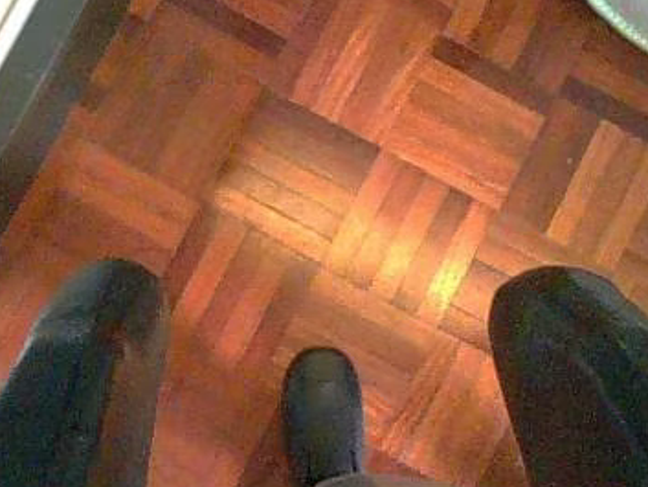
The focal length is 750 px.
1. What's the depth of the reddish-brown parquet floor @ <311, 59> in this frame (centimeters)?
Roughly 69.0 cm.
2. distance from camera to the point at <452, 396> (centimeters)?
Roughly 68.0 cm.
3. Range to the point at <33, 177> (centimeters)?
Roughly 64.1 cm.
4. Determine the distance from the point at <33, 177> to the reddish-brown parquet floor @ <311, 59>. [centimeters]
Roughly 27.0 cm.
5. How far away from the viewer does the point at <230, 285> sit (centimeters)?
Roughly 66.6 cm.
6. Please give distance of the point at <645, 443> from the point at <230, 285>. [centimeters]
Roughly 60.7 cm.
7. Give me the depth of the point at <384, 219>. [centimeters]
Roughly 68.7 cm.
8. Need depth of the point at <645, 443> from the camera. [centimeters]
Roughly 7.0 cm.
